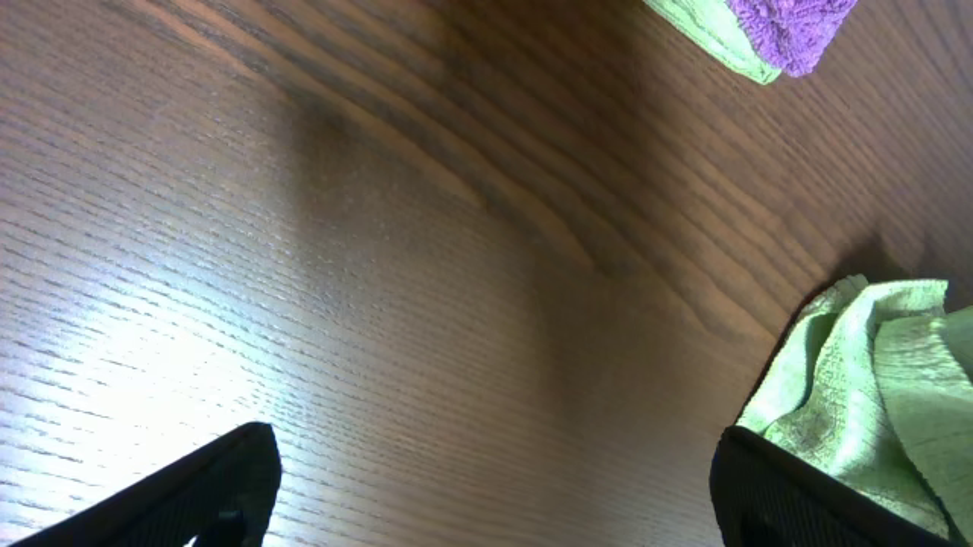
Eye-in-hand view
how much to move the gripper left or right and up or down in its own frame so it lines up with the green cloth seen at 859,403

20.4 cm right / 11.1 cm down

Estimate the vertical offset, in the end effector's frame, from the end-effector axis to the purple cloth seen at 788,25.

7.6 cm up

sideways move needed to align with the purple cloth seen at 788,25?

11.4 cm right

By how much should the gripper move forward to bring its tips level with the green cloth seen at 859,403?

14.1 cm

